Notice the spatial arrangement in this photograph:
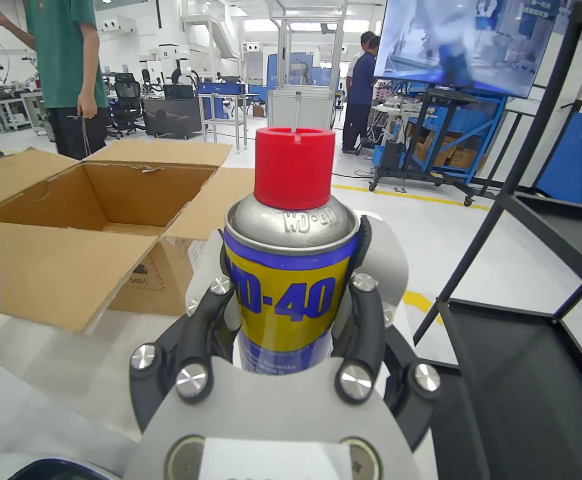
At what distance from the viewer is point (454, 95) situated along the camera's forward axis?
1.872m

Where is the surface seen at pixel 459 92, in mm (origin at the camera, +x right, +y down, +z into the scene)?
(1678, -1336, 1887)

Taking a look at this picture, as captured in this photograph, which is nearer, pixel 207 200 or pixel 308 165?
pixel 308 165

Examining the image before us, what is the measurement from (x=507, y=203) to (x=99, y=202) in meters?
0.902

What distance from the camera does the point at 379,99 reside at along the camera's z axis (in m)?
3.150

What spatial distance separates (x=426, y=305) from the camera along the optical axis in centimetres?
110.2

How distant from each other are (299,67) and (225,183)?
12.041 feet

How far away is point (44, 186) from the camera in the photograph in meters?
0.364

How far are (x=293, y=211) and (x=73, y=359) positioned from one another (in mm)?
393

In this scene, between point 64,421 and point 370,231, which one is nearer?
point 370,231

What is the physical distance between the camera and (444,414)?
665mm

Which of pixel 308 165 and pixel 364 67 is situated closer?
pixel 308 165

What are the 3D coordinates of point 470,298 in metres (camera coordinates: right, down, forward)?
(1.075, 0.373, 1.168)

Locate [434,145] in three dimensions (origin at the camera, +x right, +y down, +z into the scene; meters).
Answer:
(1.712, -0.987, 2.322)

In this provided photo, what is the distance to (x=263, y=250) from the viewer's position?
0.082m

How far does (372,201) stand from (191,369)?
2329mm

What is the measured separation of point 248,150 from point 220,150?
10.438 ft

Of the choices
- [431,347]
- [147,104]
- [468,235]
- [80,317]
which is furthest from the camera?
[147,104]

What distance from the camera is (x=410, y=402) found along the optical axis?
0.061 meters

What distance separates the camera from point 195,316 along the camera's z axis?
0.077 m

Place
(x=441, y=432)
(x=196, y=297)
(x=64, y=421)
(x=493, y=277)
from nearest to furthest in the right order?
1. (x=196, y=297)
2. (x=64, y=421)
3. (x=441, y=432)
4. (x=493, y=277)

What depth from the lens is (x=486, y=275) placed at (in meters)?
1.333

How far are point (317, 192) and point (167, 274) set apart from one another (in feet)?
0.876
